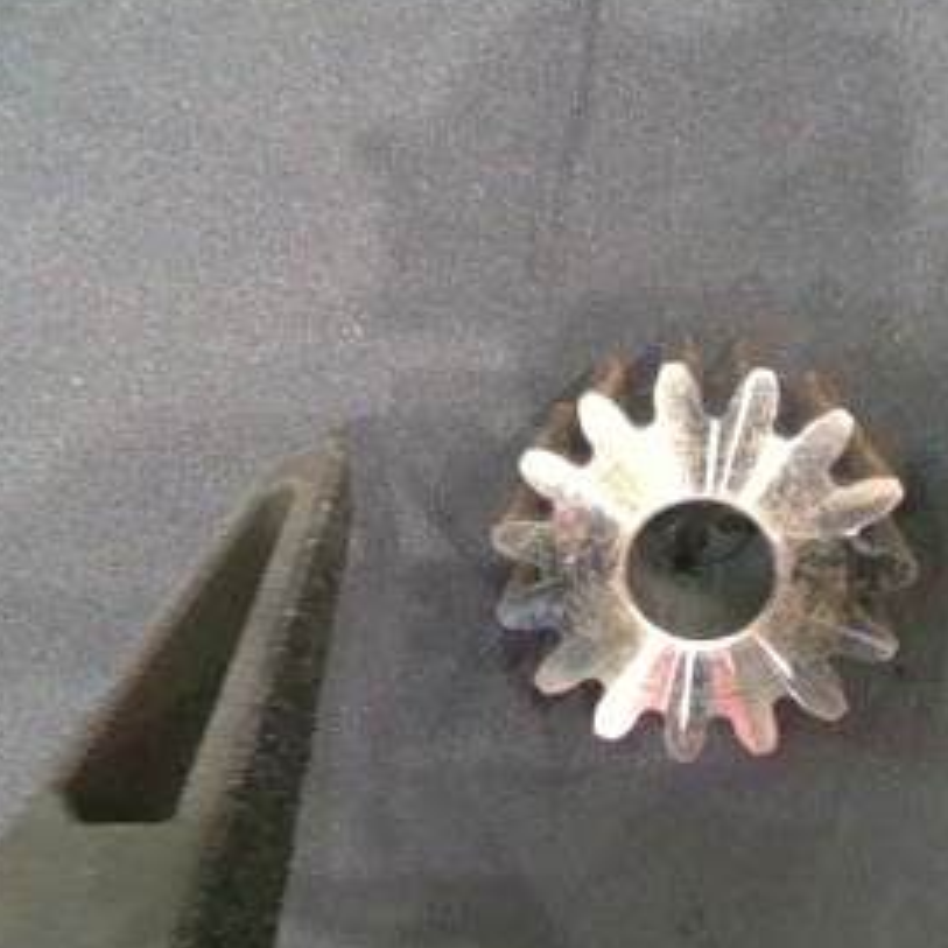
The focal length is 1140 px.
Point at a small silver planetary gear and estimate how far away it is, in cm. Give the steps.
Position in the image: (711, 561)
Opposite edges: (520, 561), (904, 541)
Size in the image = √((904 − 520)² + (561 − 541)²) = 385 px
True size ≈ 3.8 cm
Distance from the camera = focal length × true size ÷ size in the image = 1140 × 3.8 ÷ 385 = 11.3 cm
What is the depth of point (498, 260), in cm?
12.9
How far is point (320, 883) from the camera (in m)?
0.157
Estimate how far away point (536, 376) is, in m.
0.132
